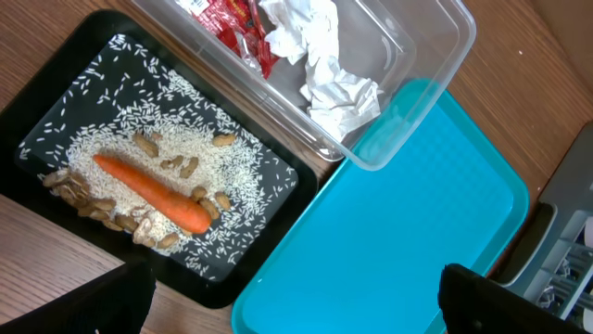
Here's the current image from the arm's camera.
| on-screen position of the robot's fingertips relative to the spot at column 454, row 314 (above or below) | above |
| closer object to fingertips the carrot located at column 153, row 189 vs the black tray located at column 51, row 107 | the carrot |
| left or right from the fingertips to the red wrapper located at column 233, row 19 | left |
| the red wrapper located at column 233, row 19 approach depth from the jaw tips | 269 millimeters |
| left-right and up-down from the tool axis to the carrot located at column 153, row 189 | left by 145 millimeters, down by 80 millimeters |
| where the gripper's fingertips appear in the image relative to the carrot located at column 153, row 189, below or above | below |
